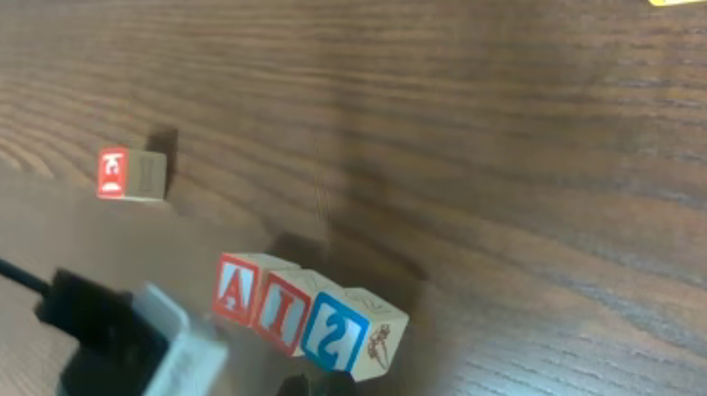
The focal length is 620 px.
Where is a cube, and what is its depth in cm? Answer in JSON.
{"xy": [355, 328], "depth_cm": 24.9}
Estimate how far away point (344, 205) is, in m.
0.297
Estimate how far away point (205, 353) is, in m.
0.219
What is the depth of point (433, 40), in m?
0.272
